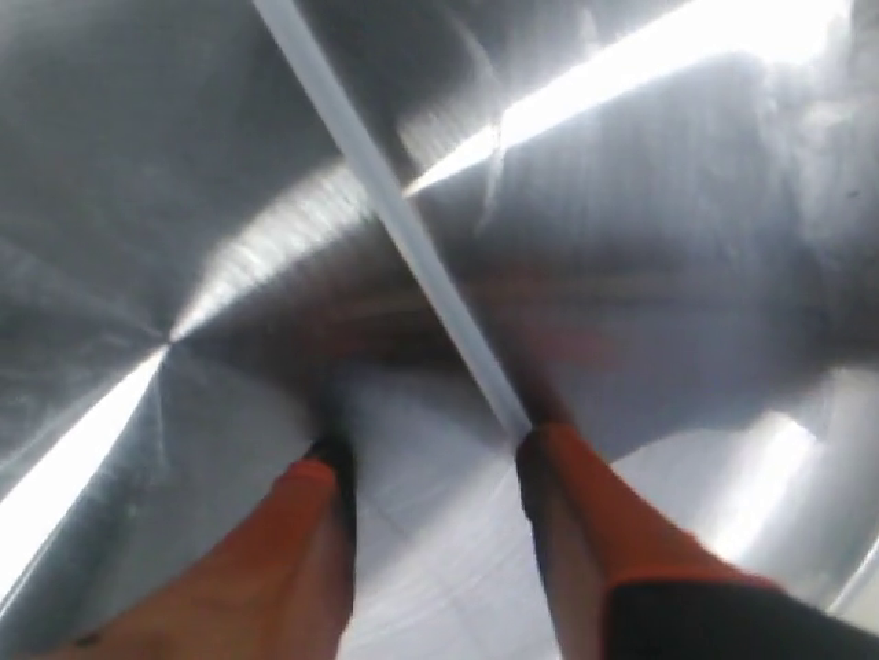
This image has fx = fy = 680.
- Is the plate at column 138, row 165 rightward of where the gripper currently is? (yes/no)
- No.
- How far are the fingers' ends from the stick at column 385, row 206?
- 5.2 centimeters.
